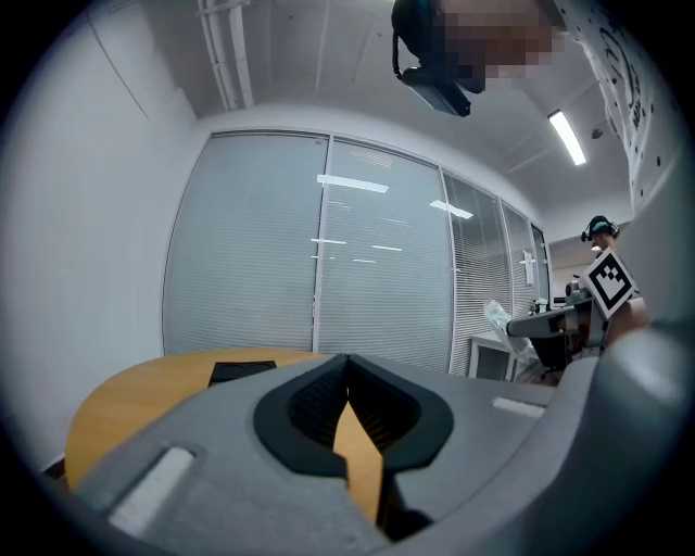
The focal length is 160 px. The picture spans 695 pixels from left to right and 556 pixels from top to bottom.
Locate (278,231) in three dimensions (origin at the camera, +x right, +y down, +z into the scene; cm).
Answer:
(-44.4, -29.2, 99.9)

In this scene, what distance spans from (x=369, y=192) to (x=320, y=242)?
1.841 feet

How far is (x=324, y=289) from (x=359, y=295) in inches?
9.44

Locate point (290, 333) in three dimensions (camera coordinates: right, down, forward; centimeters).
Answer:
(-34.9, 35.5, 95.2)

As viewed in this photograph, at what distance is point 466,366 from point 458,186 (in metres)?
1.868

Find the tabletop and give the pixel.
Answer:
[142, 395]

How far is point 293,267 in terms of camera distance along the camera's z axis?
0.999 m

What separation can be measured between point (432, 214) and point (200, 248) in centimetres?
182.0

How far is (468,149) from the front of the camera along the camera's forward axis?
162.4cm

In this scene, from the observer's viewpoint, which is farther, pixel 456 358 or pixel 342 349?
pixel 456 358

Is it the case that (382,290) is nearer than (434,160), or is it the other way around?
(382,290)

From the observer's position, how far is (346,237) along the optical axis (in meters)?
1.092

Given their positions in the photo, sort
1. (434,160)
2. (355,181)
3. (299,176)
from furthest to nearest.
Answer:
(434,160) → (355,181) → (299,176)

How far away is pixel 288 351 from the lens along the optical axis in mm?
884

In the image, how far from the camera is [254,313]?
0.917 meters

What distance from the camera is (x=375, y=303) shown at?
3.582 feet

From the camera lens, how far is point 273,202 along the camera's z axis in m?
1.008

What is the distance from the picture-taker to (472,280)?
1.346 m
